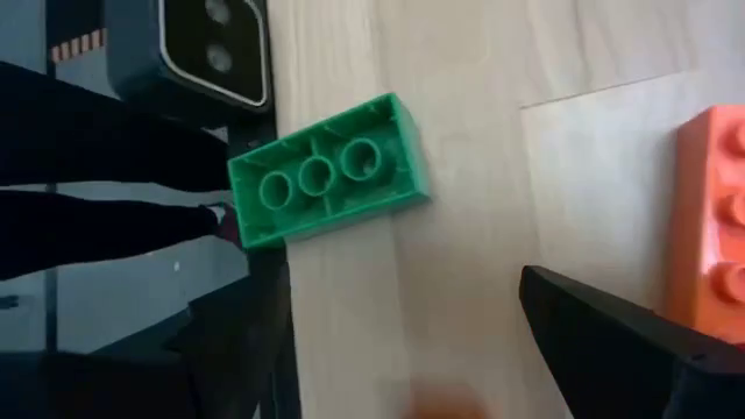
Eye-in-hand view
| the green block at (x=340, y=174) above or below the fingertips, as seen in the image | Above |
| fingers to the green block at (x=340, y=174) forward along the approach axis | 2.2 cm |
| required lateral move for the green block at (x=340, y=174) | Left |
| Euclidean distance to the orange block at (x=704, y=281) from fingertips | 6.9 cm |
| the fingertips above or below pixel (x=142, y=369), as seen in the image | Above |
